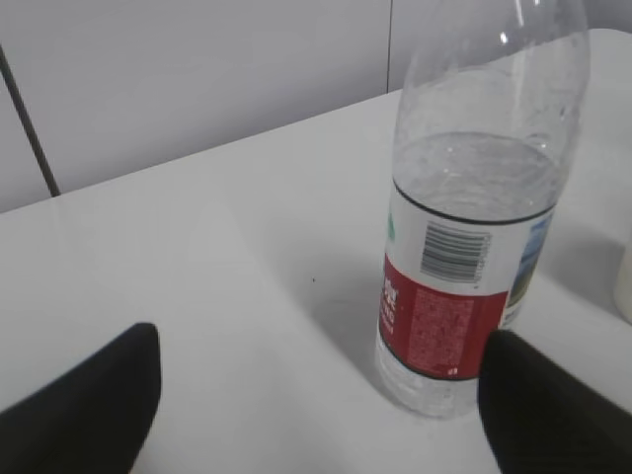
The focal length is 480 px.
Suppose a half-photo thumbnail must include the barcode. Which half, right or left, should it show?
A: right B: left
A

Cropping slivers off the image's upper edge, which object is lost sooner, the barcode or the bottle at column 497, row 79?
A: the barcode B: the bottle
B

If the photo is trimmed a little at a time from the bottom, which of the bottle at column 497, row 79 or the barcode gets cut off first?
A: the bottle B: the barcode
B

